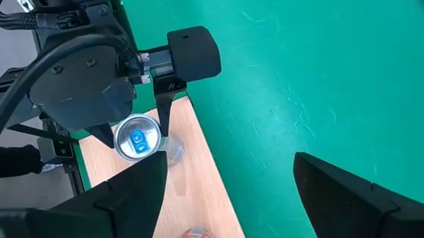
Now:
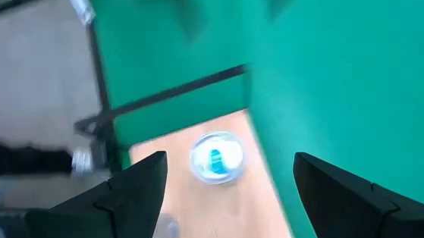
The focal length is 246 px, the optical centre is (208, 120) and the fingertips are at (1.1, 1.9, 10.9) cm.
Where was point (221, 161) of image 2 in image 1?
[144, 141]
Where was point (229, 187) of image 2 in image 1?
[173, 165]
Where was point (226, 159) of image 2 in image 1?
[147, 138]
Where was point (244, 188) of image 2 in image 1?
[189, 165]
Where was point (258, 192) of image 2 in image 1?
[199, 169]
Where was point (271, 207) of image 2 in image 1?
[211, 182]
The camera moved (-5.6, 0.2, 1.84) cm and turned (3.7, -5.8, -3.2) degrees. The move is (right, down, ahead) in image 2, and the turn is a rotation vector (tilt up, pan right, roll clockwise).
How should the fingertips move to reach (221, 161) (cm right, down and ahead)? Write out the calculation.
In image 1: (144, 141)
Lens distortion: small
With the camera's turn undone = (144, 141) rotated by (-3.7, 5.8, 3.2) degrees = (168, 154)
Parallax in x = 168 - 221 = -53 px
Pixels from centre = 168 - 208 = -40 px
Depth = (focal length * move right - pixels from centre * move ahead) / parallax = (246 * (-5.6) - (-40) * 1.84) / (-53) = (-1377.6 - (-73.6)) / (-53) = -1304 / (-53) = 24.6 cm
Right of the camera = (x - centre x) * depth / focal length = (221 - 208) * 24.6 / 246 = 1.3 cm
Down from the camera = (y - centre y) * depth / focal length = (161 - 120) * 24.6 / 246 = 4.1 cm
From the fingertips = (right, down, depth) - fingertips = (1.3, 4.1, 24.6) - (1.1, 1.9, 10.9) = (0.2, 2.2, 13.7) cm
Between the fingers? no
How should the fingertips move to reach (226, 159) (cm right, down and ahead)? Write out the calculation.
In image 1: (147, 138)
Lens distortion: small
With the camera's turn undone = (147, 138) rotated by (-3.7, 5.8, 3.2) degrees = (171, 151)
Parallax in x = 171 - 226 = -55 px
Pixels from centre = 171 - 208 = -37 px
Depth = (focal length * move right - pixels from centre * move ahead) / parallax = (246 * (-5.6) - (-37) * 1.84) / (-55) = (-1377.6 - (-68.08)) / (-55) = -1309.52 / (-55) = 23.8 cm
Right of the camera = (x - centre x) * depth / focal length = (226 - 208) * 23.8 / 246 = 1.7 cm
Down from the camera = (y - centre y) * depth / focal length = (159 - 120) * 23.8 / 246 = 3.8 cm
From the fingertips = (right, down, depth) - fingertips = (1.7, 3.8, 23.8) - (1.1, 1.9, 10.9) = (0.6, 1.9, 12.9) cm
Between the fingers? no
